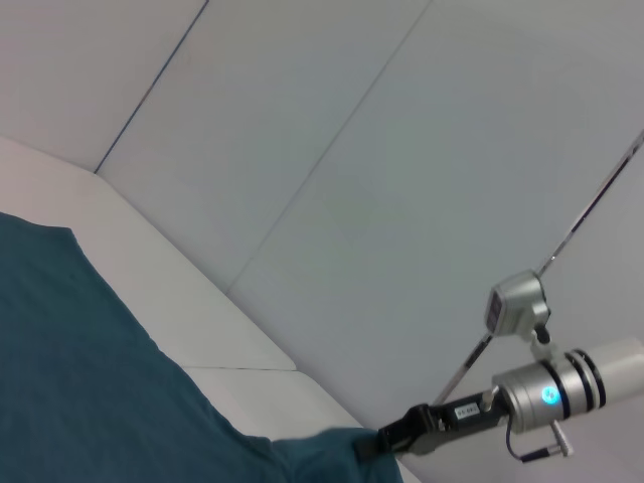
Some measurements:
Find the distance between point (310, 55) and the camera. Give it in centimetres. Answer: 99 centimetres
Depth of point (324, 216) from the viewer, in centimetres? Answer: 96 centimetres
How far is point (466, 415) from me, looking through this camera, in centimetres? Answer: 57 centimetres
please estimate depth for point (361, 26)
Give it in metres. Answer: 0.96 metres
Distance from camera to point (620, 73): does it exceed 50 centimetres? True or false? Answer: True
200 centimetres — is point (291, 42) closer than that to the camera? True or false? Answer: True
